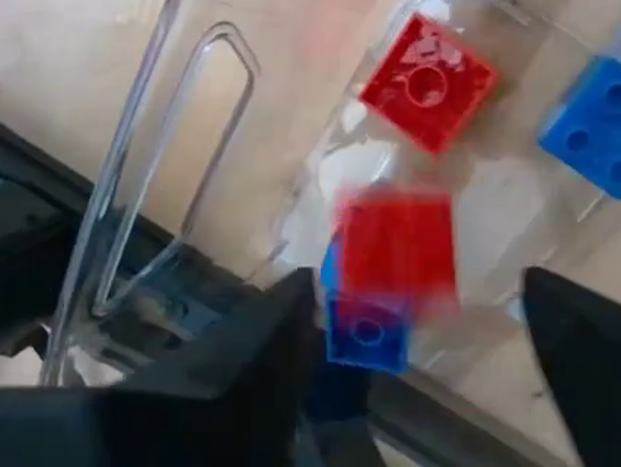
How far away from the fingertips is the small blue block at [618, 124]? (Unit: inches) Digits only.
3.1
